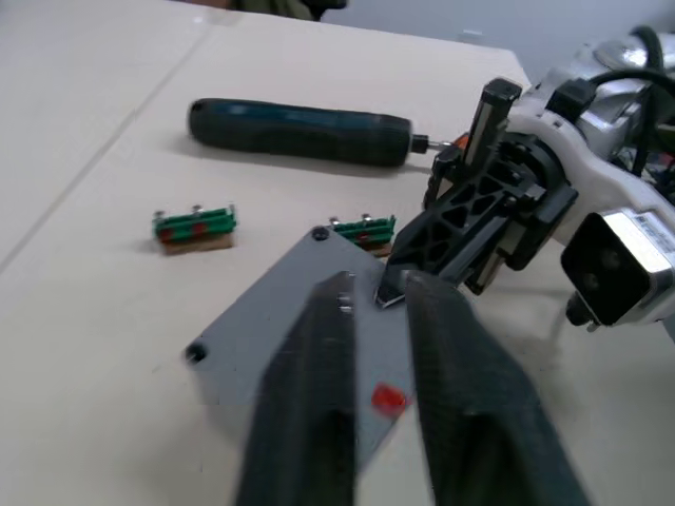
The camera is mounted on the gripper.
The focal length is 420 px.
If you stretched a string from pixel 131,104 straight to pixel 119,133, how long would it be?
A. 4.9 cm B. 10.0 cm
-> A
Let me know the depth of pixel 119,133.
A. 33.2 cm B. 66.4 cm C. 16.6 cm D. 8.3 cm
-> A
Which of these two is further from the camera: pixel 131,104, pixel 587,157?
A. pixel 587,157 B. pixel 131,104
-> B
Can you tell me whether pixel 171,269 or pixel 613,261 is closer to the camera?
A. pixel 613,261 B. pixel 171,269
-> A
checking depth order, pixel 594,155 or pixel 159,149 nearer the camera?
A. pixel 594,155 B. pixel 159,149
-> A
